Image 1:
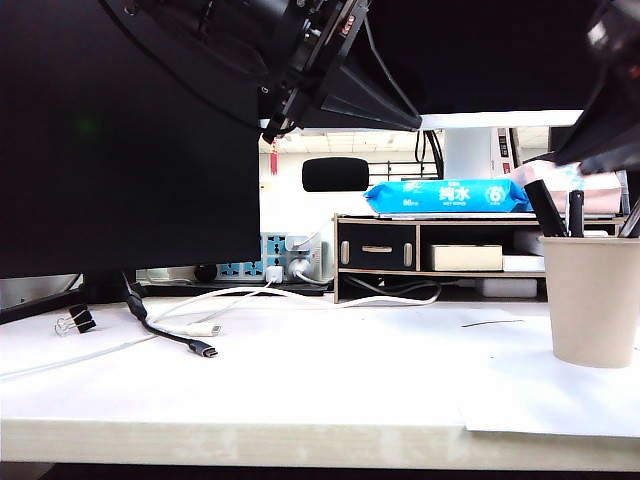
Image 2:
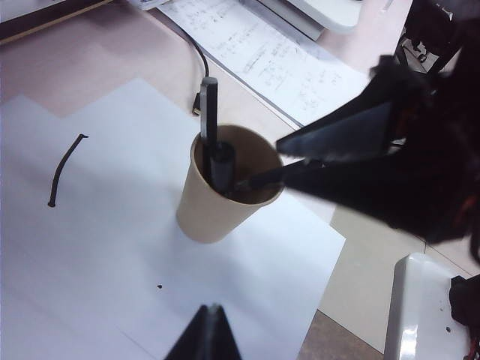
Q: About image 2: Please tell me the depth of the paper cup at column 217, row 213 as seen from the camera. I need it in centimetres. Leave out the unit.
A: 24.8
